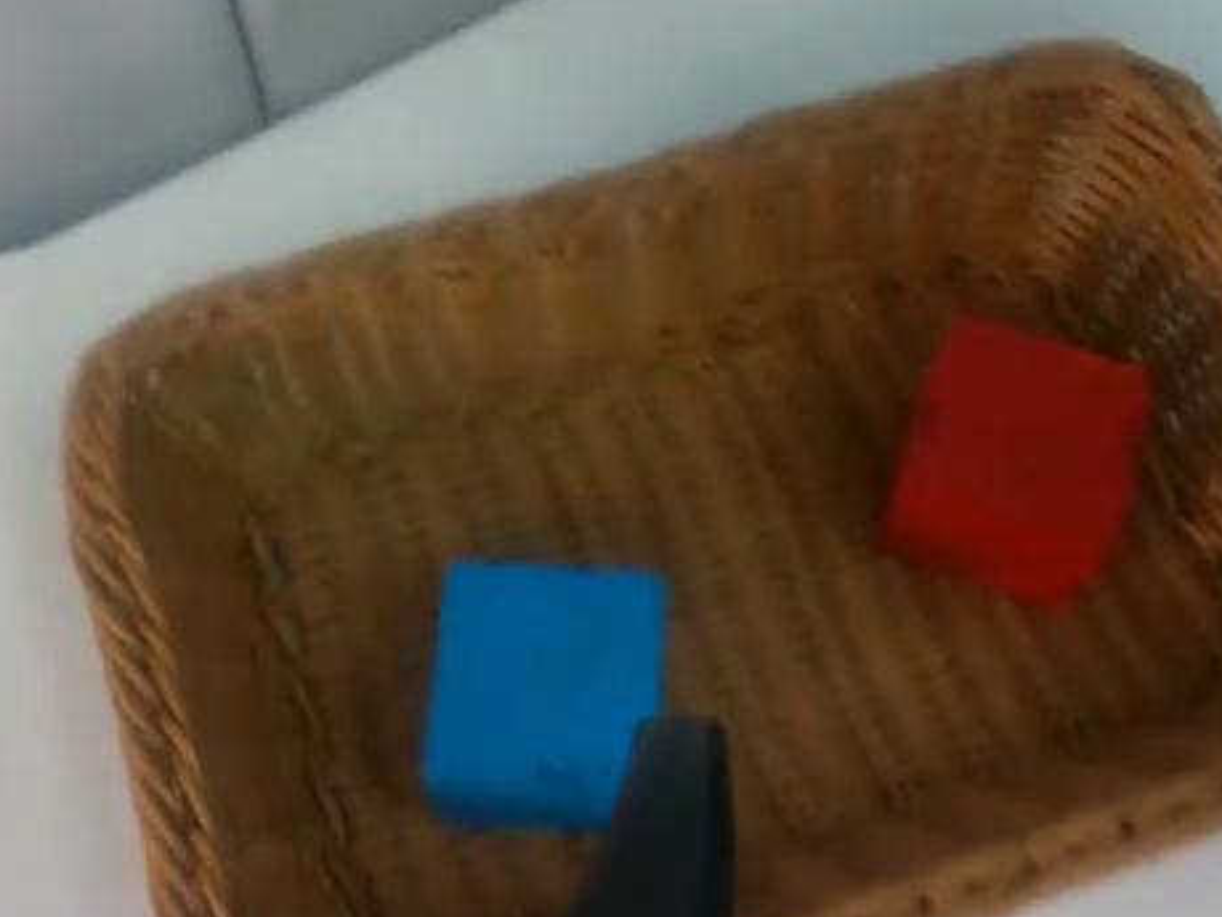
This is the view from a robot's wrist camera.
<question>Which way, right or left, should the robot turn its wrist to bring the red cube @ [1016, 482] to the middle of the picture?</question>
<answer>right</answer>
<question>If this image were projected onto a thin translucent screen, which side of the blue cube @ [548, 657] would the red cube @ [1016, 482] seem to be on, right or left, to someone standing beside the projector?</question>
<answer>right</answer>
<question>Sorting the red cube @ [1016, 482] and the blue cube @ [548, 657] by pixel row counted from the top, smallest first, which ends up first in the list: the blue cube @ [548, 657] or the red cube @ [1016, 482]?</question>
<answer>the red cube</answer>
